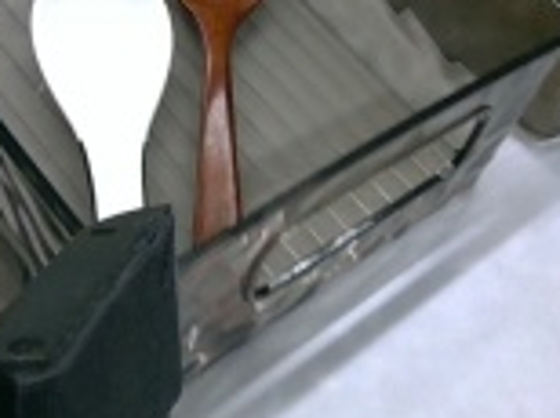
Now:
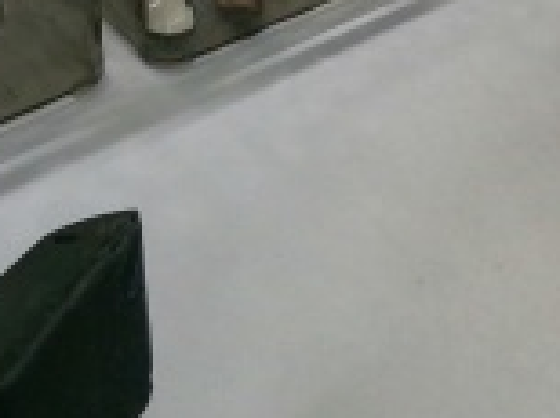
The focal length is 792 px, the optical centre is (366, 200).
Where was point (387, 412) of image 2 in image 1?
out of view
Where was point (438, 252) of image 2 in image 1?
out of view
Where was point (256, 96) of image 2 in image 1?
out of view
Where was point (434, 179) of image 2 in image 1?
out of view
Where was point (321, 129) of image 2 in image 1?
out of view
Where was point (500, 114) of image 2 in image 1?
out of view
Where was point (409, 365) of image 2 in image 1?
out of view
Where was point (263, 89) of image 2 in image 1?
out of view
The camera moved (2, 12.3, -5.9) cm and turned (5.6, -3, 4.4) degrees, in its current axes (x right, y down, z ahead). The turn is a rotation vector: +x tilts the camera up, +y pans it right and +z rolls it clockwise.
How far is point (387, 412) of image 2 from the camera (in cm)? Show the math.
Same point in image 1: out of view, so can't triangulate
Depth by eye ≈ 19.4 cm
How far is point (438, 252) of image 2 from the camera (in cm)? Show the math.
Same point in image 1: out of view, so can't triangulate
Depth by eye ≈ 23.1 cm
